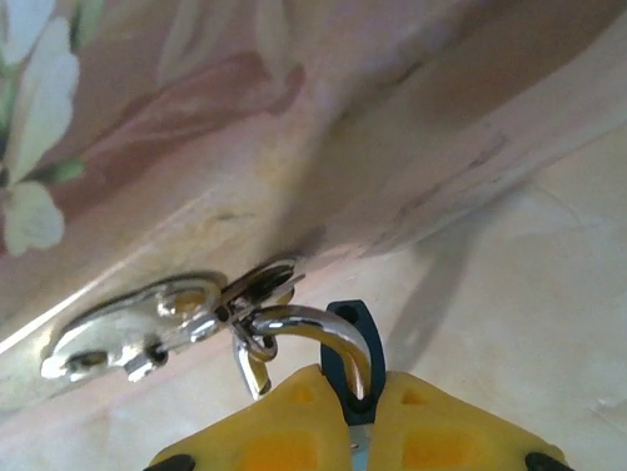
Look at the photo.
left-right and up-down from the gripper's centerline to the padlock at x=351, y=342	Left by 0mm; up by 20mm
